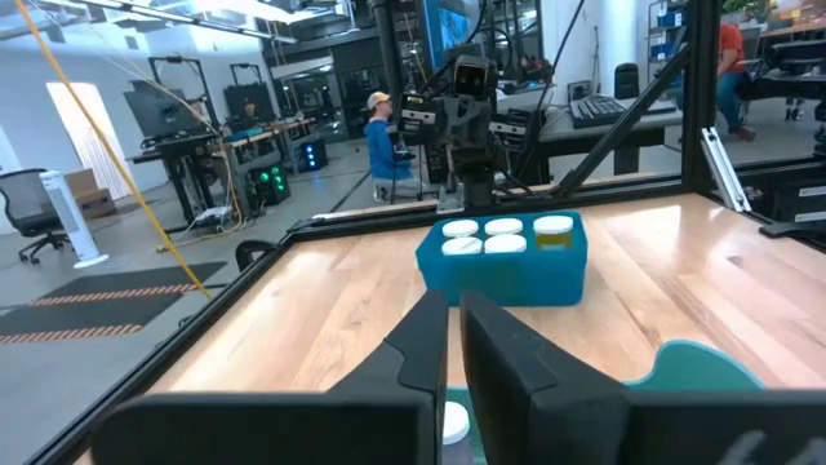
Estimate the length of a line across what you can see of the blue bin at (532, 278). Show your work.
Real size ≈ 17.4 cm
Opposite edges: (417, 258), (586, 258)
Size in the image = 586 - 417 = 169 px
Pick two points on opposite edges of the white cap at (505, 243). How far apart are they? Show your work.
Real size ≈ 4.4 cm
Opposite edges: (484, 243), (525, 243)
Size in the image = 525 - 484 = 41 px
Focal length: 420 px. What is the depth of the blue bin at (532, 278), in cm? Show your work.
Depth = focal length · real size / size in the image = 420 · 17.4 / 169 = 43.2 cm
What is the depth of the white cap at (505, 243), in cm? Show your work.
Depth = focal length · real size / size in the image = 420 · 4.4 / 41 = 45.1 cm
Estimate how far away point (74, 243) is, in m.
3.751
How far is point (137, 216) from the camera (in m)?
5.314
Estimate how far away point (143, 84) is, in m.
3.696
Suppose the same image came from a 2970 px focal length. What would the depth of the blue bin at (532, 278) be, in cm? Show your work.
Depth = focal length · real size / size in the image = 2970 · 17.4 / 169 = 305.8 cm
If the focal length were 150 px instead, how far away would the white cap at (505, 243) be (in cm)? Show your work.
Depth = focal length · real size / size in the image = 150 · 4.4 / 41 = 16.1 cm
